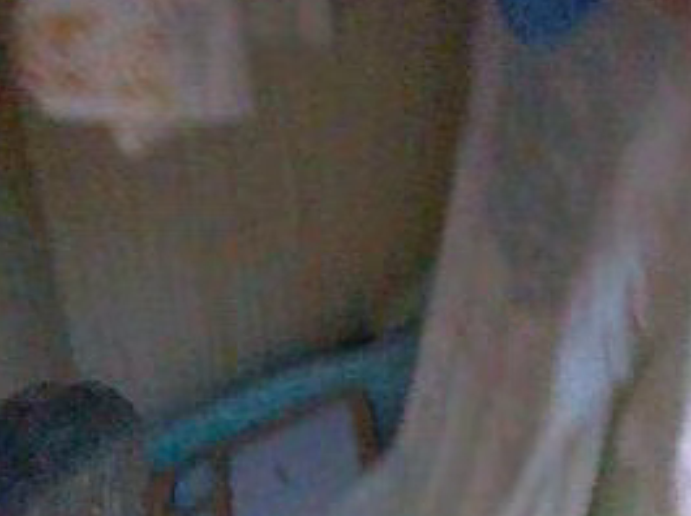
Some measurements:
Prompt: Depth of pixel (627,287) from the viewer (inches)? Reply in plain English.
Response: Somewhere near 13.9 inches.

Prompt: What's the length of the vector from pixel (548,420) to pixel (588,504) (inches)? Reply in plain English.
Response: Just about 1.3 inches.

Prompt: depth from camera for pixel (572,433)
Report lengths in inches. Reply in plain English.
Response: Pixel (572,433) sits about 14.6 inches away.

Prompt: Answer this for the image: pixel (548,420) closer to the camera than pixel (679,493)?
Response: No

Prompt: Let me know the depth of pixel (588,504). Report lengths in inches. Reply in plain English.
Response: That's 14.5 inches.

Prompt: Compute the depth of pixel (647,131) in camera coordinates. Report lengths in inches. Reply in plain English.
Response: About 14.2 inches.

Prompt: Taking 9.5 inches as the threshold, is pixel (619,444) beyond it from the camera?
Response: Yes

